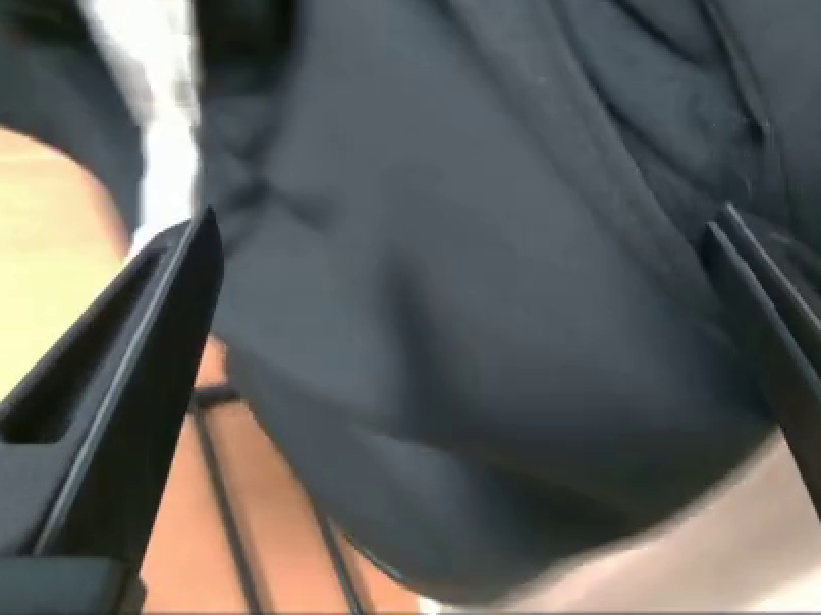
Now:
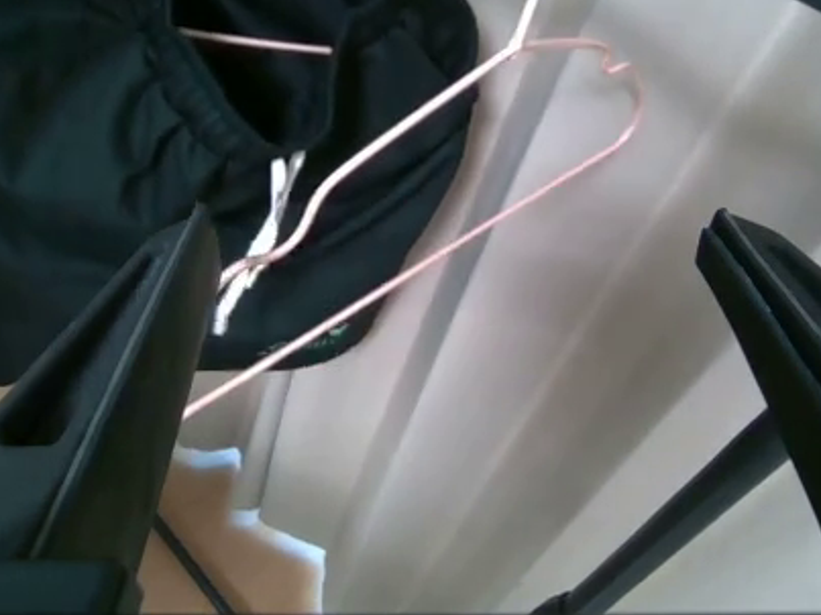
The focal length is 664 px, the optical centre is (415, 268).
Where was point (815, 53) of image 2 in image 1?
out of view
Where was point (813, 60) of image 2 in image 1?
out of view
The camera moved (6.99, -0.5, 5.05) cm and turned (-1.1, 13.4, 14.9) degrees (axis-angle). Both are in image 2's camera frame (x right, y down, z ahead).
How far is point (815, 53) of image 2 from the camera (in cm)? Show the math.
Match in image 1: out of view, so can't triangulate
Estimated depth ≈ 44.3 cm
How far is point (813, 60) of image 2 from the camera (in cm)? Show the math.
Match in image 1: out of view, so can't triangulate
Estimated depth ≈ 44.5 cm
